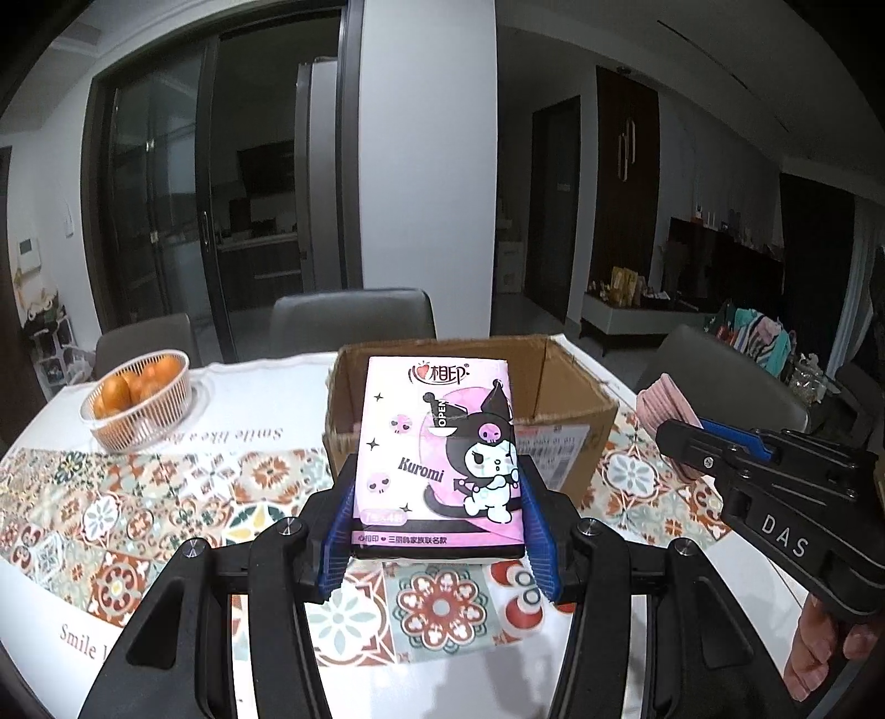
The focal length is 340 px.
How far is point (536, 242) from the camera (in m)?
3.217
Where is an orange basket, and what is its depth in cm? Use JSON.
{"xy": [170, 402], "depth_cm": 42.2}
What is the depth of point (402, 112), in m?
1.062
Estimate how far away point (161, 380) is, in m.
0.458
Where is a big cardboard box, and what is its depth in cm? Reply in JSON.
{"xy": [582, 415], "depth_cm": 24.1}
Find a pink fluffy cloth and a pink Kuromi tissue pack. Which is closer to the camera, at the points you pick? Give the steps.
Pink fluffy cloth: at (659, 402), depth: about 14.5 cm
Pink Kuromi tissue pack: at (437, 475), depth: about 9.5 cm
Comparison: 9.5 < 14.5
Closer: pink Kuromi tissue pack
